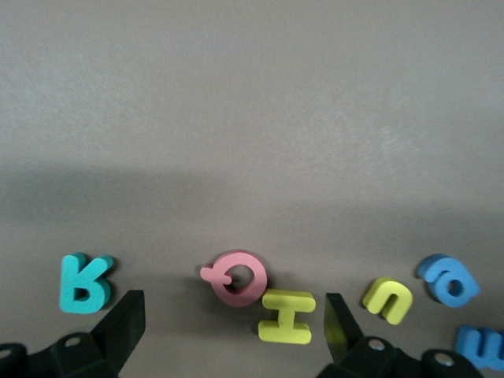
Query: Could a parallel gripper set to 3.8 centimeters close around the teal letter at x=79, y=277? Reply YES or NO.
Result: YES.
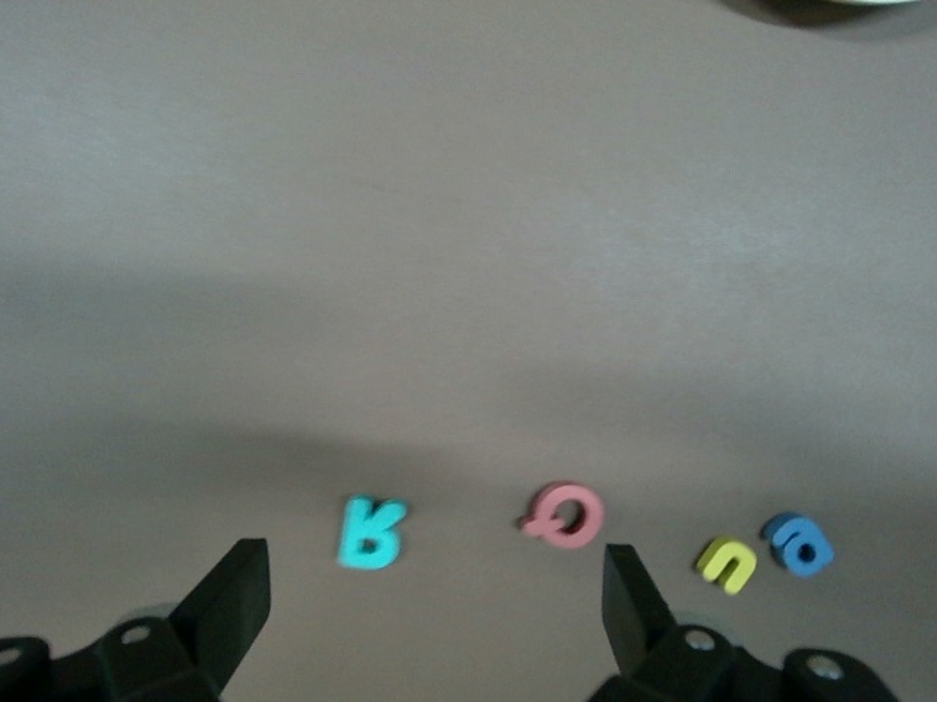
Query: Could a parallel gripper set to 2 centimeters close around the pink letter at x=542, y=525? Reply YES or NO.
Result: NO.
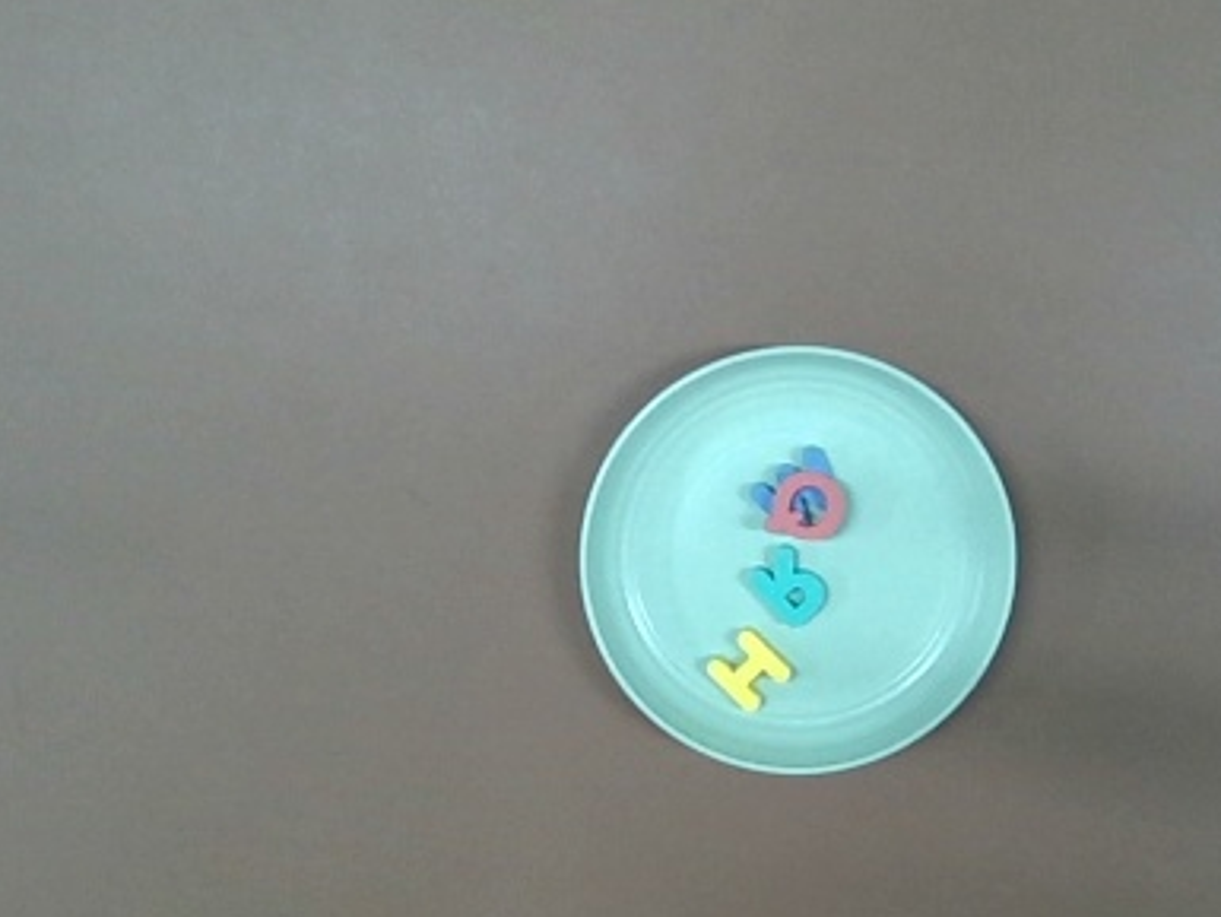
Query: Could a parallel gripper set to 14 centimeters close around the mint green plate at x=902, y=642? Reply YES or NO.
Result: NO.
